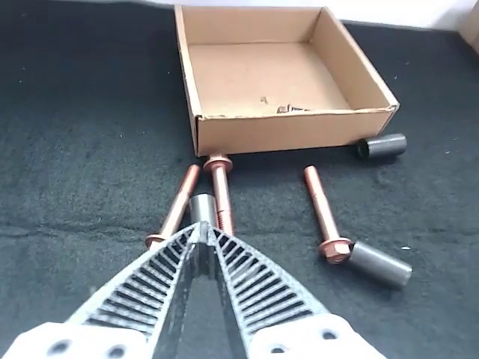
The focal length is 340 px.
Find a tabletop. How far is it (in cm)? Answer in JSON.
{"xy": [75, 149], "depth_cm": 30.4}
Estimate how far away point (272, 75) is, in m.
0.407
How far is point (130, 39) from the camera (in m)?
0.468
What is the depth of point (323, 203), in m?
0.259
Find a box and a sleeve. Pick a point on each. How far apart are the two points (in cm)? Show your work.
Box: at (292, 133), depth ≈ 30.3 cm
Sleeve: at (202, 208), depth ≈ 25.1 cm
Offset across the image ≈ 9.7 cm
Depth offset = 30.3 - 25.1 = 5.2 cm
Distance = √(offset across the image² + depth offset²) = √(9.7² + 5.2²) = 11.0 cm
